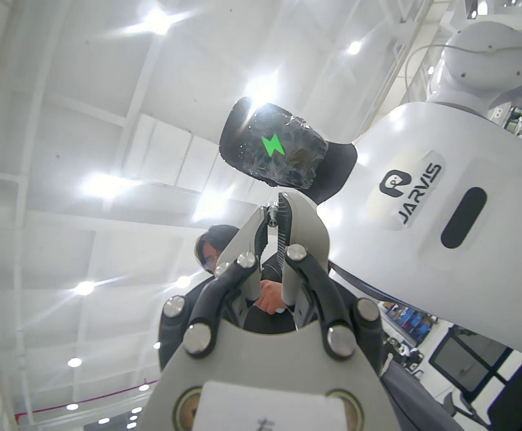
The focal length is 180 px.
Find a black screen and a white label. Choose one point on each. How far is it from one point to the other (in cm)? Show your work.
Black screen: at (244, 134), depth ≈ 37.9 cm
White label: at (264, 401), depth ≈ 4.5 cm
Offset across the image ≈ 19.9 cm
Depth offset = 37.9 - 4.5 = 33.4 cm
Distance = √(offset across the image² + depth offset²) = √(19.9² + 33.4²) = 38.9 cm
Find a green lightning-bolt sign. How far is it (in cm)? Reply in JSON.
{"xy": [273, 145], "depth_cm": 37.1}
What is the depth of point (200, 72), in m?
2.453
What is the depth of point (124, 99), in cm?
229.1
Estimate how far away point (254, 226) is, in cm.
10.7
